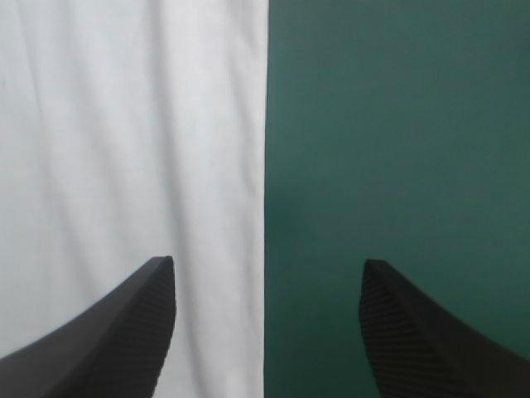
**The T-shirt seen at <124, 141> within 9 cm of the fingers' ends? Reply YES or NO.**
NO

